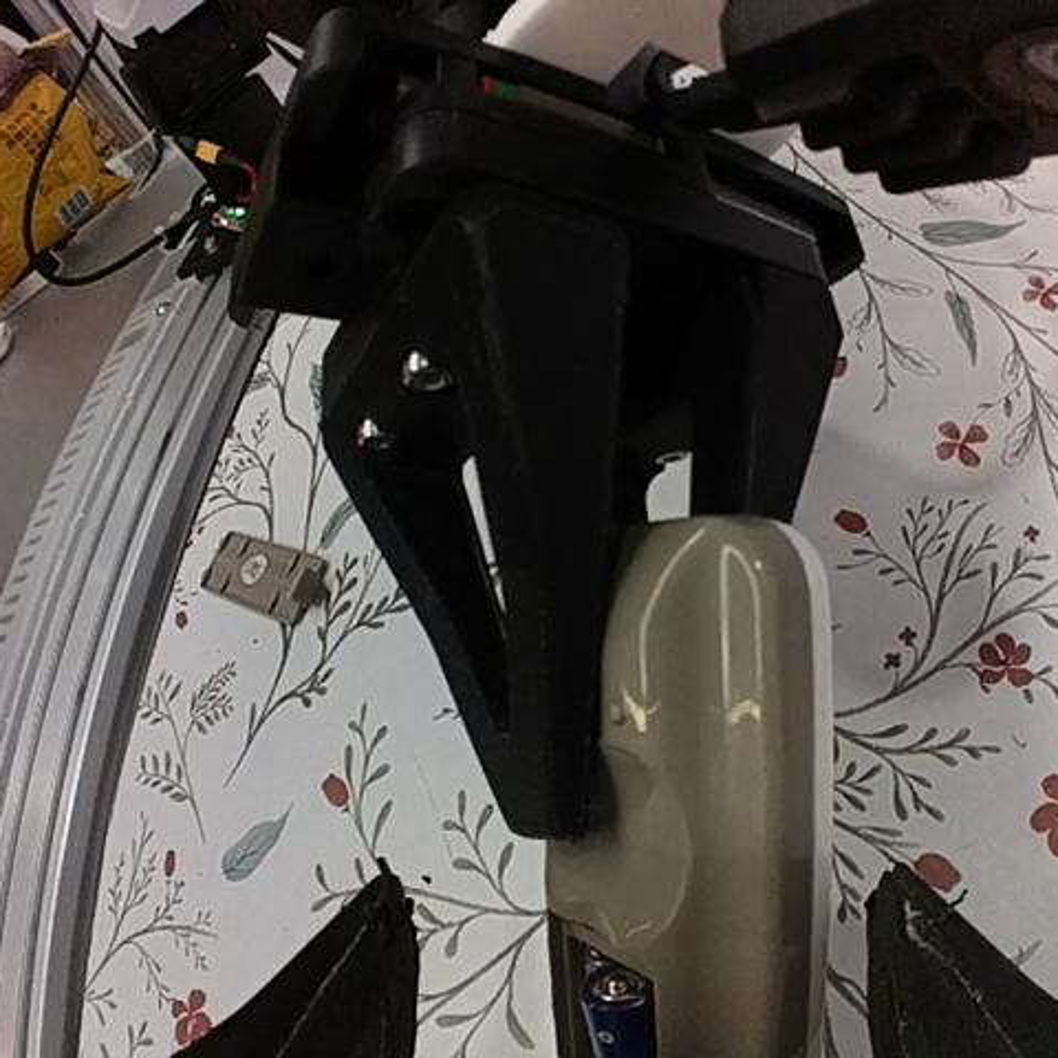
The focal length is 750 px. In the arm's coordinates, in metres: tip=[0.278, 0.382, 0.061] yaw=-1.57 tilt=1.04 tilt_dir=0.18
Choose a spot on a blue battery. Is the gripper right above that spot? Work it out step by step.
Blue battery: pixel (618, 1008)
Spot straight below the gripper: (639, 908)
Offset right in the image ~ -0.001 m
Offset up in the image ~ -0.014 m
Image right, in the arm's axes = (cos(yaw), sin(yaw)) = (cos(-1.57), sin(-1.57)) = (0.001, -1.000)
Image up, in the arm's axes = (-sin(yaw), cos(yaw)) = (1.000, 0.001)
Move = offset right * image right + offset up * image up = -0.001 * (0.001, -1.000) + (-0.014) * (1.000, 0.001) = (-0.014, 0.001) m
New position = tip + move = (0.278, 0.382) + (-0.014, 0.001) = (0.264, 0.383) m
Length of the move = sqrt((-0.014)**2 + 0.001**2) = 0.014 m
Lined up (within 0.02 m)? 0.014 < 0.02, so yes
